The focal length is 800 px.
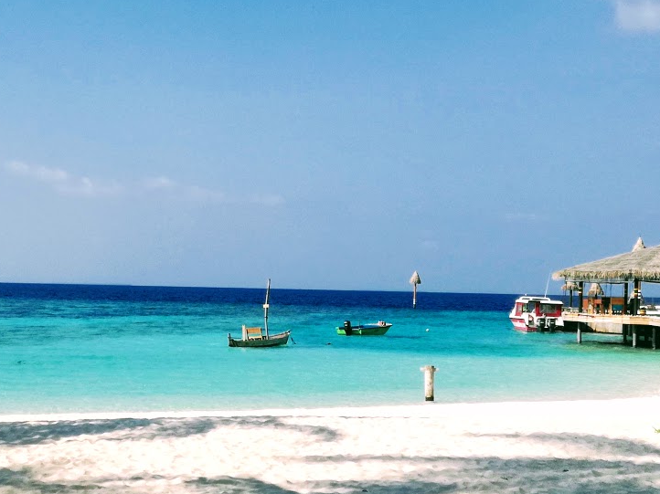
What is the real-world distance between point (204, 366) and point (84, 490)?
18.5 metres

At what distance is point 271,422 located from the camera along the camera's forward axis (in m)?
11.4

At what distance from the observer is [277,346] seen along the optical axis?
3461 centimetres

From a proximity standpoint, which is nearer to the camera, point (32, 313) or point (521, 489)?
point (521, 489)

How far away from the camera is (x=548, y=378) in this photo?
2393cm

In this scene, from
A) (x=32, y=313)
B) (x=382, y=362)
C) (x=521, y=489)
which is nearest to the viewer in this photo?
(x=521, y=489)

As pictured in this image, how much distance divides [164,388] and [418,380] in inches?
298

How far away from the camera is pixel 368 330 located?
144ft

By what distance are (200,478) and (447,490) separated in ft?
7.89

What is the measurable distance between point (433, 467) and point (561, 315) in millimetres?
34439

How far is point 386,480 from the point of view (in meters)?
7.93

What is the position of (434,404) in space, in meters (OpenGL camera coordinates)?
(1.99, -3.11, -15.86)

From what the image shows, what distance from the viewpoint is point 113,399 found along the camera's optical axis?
1688 cm

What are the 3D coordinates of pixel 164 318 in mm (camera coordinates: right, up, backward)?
(-12400, -5337, -58370)

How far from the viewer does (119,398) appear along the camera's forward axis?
55.9ft

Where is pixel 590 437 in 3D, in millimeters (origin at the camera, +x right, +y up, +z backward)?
(3241, -2441, -10500)

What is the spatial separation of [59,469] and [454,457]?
434cm

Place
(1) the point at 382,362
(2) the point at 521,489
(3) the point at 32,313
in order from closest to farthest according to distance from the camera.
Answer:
(2) the point at 521,489 < (1) the point at 382,362 < (3) the point at 32,313

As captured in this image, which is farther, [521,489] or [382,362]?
[382,362]

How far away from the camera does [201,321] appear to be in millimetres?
55614

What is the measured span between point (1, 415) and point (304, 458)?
23.6 feet

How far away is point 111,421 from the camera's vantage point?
11340mm
